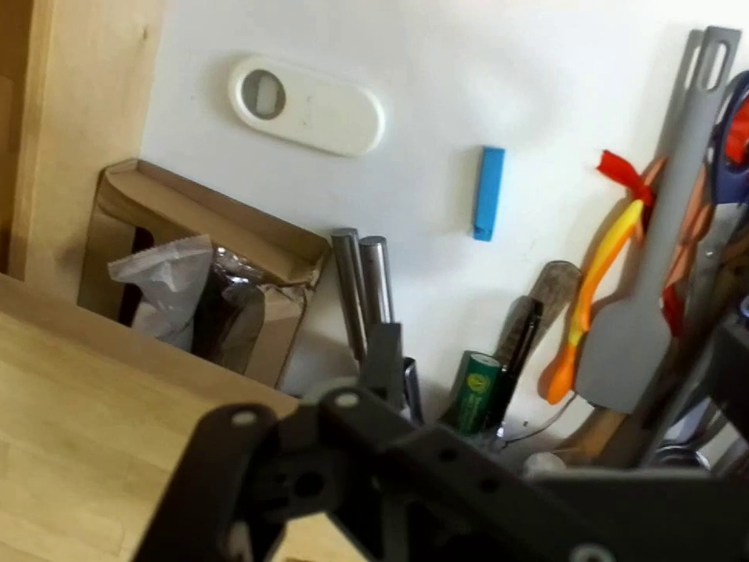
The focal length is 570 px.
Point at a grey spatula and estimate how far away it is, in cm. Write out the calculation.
Pixel: (627, 341)
Edges: (602, 406), (723, 93)
Span in the image = √((723 − 602)² + (406 − 93)²) = 336 px
Real span ≈ 22.2 cm
Distance = focal length × real span / span in the image = 570 × 22.2 / 336 = 37.7 cm
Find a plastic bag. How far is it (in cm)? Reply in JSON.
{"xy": [164, 269], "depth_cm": 35.3}
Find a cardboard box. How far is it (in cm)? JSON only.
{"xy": [150, 199], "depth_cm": 38.2}
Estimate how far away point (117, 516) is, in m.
0.276
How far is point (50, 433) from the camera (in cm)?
26.1
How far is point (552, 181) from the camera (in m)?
0.378
